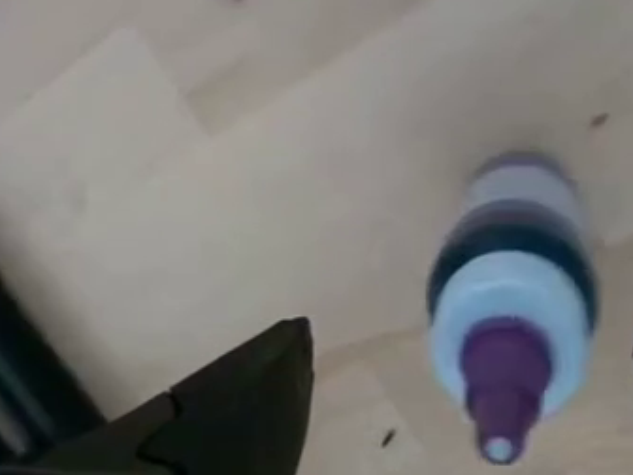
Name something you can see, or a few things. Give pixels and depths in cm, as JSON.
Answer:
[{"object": "upright purple-capped bottle", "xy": [507, 321], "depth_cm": 11.2}]

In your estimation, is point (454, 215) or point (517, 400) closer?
point (517, 400)

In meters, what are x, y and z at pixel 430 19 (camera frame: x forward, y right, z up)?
(0.188, 0.036, 0.069)

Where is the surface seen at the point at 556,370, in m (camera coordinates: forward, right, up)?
(0.110, 0.045, -0.025)

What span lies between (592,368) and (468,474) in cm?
6.9

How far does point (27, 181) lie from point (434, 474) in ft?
0.653

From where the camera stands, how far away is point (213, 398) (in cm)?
7.6

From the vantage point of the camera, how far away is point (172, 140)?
0.231 metres

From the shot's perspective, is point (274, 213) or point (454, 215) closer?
point (454, 215)

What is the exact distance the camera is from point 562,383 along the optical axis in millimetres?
111

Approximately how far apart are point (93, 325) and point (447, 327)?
0.634 feet

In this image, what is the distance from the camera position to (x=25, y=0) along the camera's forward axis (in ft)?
0.757

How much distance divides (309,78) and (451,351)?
0.393ft

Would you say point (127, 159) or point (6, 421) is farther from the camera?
point (6, 421)

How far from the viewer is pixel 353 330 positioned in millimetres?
235

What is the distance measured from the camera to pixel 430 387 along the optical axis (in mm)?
233

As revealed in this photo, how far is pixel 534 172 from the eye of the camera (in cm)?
17.9

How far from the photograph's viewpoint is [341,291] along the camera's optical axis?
23.0 cm
